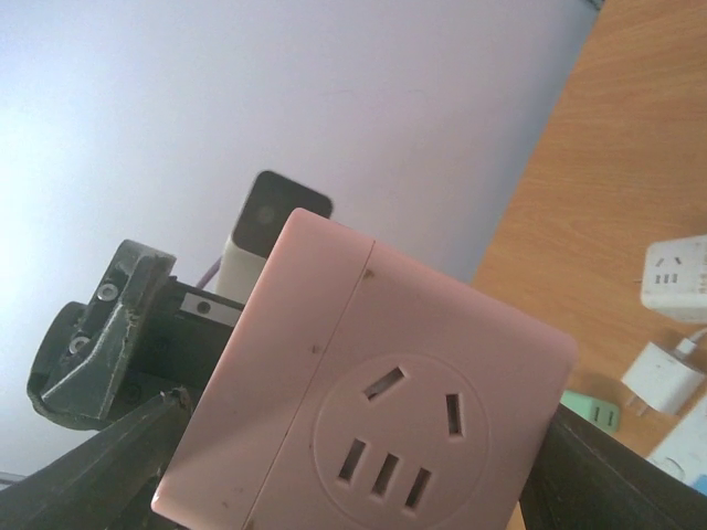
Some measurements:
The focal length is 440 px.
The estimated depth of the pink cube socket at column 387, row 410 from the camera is 7.6 cm.
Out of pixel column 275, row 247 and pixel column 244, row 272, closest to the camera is pixel column 275, row 247.
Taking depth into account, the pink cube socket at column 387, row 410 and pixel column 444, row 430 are 1.1 cm apart.
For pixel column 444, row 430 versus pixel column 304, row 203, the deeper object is pixel column 304, row 203.
